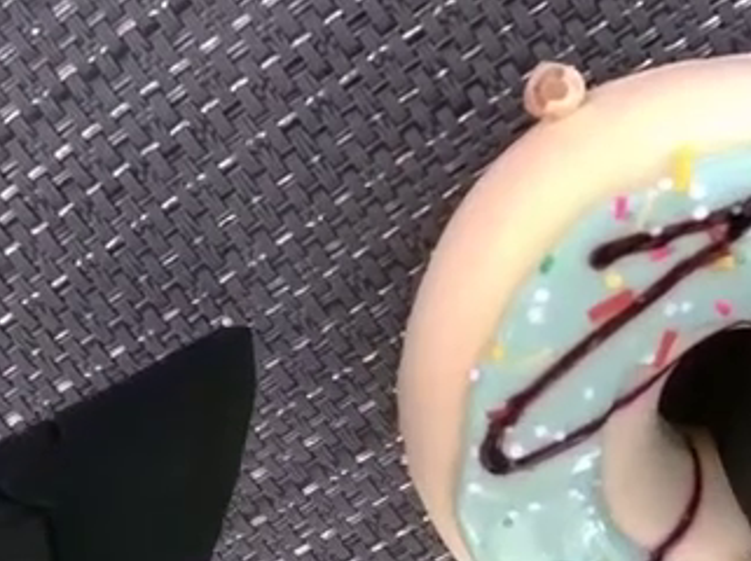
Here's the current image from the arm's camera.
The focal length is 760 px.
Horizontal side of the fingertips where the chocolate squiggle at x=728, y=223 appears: right
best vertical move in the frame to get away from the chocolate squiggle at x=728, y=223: down
